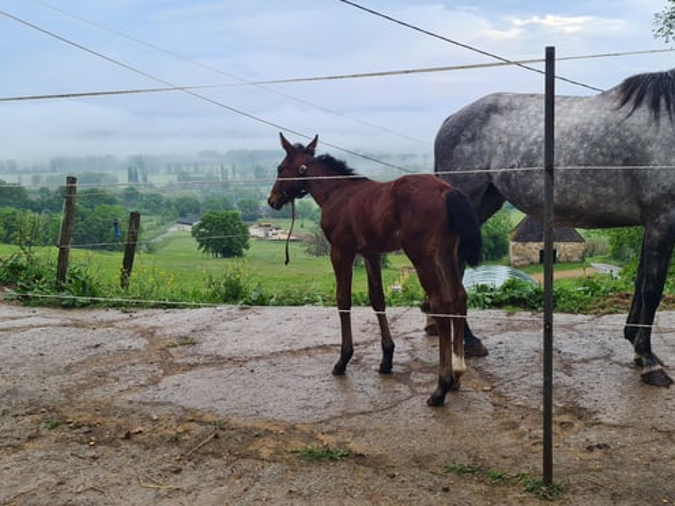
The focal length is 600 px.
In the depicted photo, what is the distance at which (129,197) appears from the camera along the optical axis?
7222mm

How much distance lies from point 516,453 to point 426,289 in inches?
45.5

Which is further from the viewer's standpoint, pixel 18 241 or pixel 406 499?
pixel 18 241

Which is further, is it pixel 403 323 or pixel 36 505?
pixel 403 323

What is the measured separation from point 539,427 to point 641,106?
2.44 m

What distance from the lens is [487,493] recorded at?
9.57ft

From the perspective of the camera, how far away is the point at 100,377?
481cm

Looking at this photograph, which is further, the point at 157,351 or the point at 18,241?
the point at 18,241

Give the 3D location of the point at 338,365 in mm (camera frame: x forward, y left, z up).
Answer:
(4690, -8, -867)

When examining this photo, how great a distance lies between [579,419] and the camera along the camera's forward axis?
3.77 m

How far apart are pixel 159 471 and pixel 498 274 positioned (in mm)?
4947

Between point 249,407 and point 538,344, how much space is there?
2.72 meters

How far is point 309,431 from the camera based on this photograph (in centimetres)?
369

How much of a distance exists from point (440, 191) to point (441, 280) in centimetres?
60

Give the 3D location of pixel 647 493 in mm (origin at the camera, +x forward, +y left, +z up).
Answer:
(2861, -1479, -1146)

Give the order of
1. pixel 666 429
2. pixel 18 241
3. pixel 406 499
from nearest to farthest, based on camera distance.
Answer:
pixel 406 499, pixel 666 429, pixel 18 241

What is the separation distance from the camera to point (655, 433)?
139 inches

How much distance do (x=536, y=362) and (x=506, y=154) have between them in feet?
5.59

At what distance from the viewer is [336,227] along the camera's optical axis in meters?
4.49

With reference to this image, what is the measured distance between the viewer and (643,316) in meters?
4.43

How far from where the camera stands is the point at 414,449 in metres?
3.42

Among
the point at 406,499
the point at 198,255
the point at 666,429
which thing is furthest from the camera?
the point at 198,255

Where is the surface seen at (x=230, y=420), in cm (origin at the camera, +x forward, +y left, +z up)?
(388, 68, -107)
